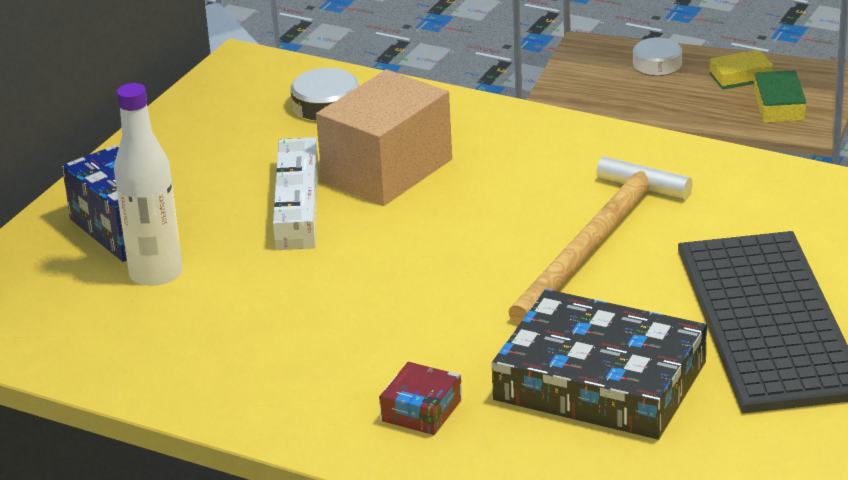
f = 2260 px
Is it the keyboard seen at (768, 321) or the can seen at (319, 90) that's closer to the camera?
=> the keyboard
What's the z-distance of the box seen at (384, 136) from the camera?
=> about 2.58m
Judging from the image, how far is the can seen at (319, 90) from the box seen at (384, 136)?
=> about 0.24m
Please compare the spot at pixel (412, 65) and the spot at pixel (591, 363) and say which is nearer to the camera.
=> the spot at pixel (591, 363)
How far away from the viewer does the spot at pixel (696, 273) sit?
=> about 2.45m
